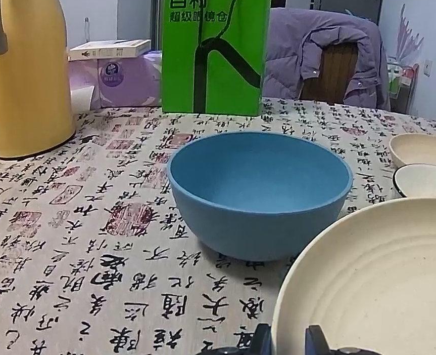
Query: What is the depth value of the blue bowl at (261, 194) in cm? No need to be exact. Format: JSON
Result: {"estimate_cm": 36}
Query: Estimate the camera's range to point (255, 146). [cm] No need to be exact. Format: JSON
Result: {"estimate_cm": 37}
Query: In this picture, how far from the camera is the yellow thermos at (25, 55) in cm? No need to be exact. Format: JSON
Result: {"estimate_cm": 46}
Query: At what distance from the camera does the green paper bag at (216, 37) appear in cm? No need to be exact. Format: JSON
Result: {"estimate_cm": 59}
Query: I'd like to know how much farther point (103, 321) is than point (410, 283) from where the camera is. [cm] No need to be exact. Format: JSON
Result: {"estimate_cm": 7}
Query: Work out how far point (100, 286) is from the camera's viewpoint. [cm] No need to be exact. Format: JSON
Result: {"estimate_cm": 28}
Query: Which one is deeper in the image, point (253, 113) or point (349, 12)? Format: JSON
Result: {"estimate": "point (349, 12)"}
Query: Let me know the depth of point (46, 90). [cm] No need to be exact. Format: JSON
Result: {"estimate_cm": 51}
